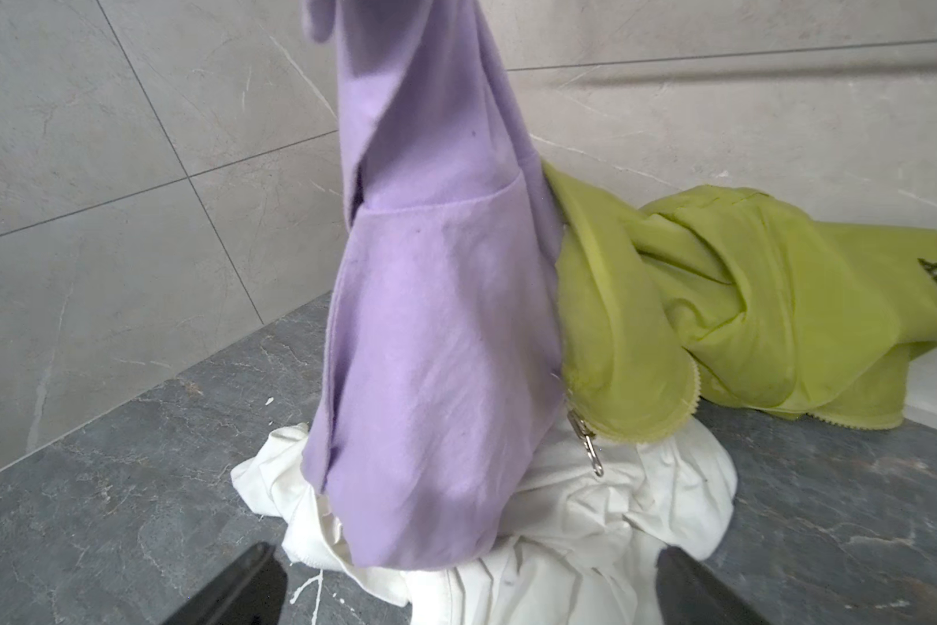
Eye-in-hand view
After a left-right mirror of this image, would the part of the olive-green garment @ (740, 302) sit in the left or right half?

left

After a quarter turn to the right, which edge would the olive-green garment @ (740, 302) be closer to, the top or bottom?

bottom

